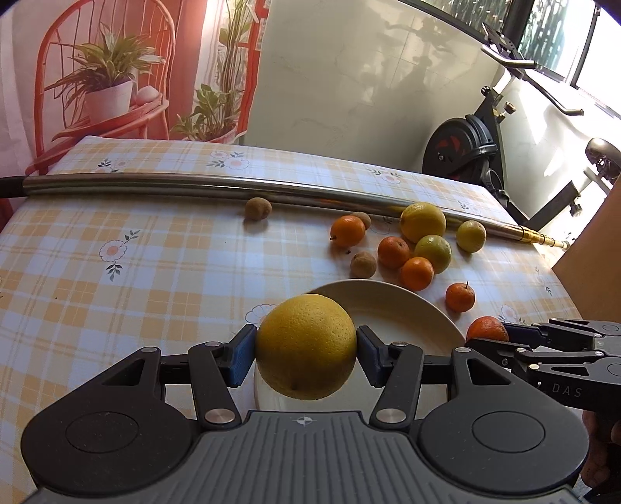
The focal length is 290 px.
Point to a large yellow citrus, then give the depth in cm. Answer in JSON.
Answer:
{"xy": [307, 345], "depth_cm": 11.9}

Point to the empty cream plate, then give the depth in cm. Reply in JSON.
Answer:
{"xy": [400, 310], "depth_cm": 26.5}

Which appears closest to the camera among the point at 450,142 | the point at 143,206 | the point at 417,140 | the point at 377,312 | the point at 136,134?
the point at 377,312

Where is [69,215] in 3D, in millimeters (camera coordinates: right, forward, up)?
(-288, 266, 58)

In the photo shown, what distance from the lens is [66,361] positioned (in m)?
0.17

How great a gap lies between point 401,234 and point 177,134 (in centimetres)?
77.7

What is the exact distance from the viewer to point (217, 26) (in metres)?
0.65

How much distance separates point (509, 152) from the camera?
109.8 centimetres

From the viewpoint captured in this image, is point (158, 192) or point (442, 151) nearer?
point (158, 192)

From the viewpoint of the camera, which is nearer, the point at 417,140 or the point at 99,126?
the point at 99,126

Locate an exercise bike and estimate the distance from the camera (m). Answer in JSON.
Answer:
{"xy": [474, 151], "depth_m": 1.021}

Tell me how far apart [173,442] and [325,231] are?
31.0 centimetres

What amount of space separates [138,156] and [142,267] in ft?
0.80

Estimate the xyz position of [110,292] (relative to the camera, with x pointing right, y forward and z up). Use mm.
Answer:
(-177, 221, -27)

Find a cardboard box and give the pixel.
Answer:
(598,252)

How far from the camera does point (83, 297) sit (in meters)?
0.21

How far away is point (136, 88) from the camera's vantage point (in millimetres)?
538

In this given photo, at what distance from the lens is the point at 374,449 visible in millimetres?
49

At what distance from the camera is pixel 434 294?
31.2 centimetres

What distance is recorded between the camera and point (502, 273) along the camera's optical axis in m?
0.38

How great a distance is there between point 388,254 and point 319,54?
122.9cm
